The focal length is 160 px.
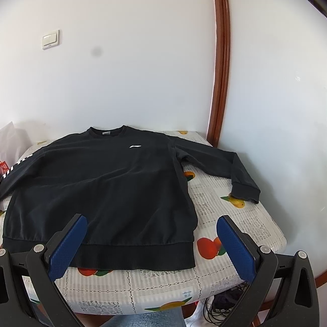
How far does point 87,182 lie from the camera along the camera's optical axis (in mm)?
381

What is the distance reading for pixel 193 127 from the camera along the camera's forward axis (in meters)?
0.820

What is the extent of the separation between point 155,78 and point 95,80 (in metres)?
0.273

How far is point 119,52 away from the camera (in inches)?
20.89

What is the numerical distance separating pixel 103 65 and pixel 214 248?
0.759 meters

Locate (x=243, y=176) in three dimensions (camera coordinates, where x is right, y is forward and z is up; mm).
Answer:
(265, 464, -39)

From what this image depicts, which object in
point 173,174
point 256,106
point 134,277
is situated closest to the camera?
point 134,277

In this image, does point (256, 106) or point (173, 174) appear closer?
point (173, 174)

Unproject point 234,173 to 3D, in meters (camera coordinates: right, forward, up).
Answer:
(0.237, 0.482, -0.031)

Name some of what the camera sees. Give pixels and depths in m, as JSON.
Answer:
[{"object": "black sweatshirt", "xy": [103, 191], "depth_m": 0.365}, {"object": "fruit-print cloth", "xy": [236, 214], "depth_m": 0.362}]

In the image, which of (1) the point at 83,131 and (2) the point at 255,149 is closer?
(2) the point at 255,149

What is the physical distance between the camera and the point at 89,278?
20.1cm

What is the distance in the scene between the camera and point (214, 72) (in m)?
0.677

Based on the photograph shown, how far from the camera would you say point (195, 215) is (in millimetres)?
307

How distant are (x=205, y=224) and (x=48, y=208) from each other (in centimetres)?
38.1

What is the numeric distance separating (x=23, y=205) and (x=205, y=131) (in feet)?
2.933

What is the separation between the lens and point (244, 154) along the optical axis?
0.636m

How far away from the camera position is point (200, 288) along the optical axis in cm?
20.9
